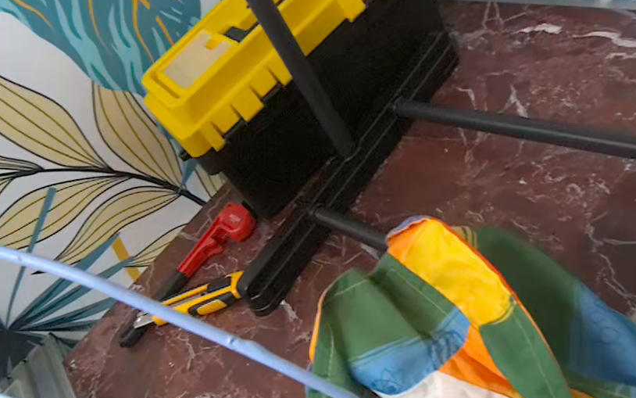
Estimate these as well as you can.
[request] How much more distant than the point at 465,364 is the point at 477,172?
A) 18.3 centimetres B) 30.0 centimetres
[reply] B
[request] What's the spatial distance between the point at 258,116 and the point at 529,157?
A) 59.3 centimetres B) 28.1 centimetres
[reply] B
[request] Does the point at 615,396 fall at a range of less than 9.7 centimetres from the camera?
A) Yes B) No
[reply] B
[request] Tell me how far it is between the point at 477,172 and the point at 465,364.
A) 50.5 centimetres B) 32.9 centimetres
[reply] B
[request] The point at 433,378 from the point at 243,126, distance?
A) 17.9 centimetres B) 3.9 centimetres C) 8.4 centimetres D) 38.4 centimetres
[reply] D
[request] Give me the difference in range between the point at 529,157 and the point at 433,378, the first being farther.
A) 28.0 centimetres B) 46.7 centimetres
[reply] A
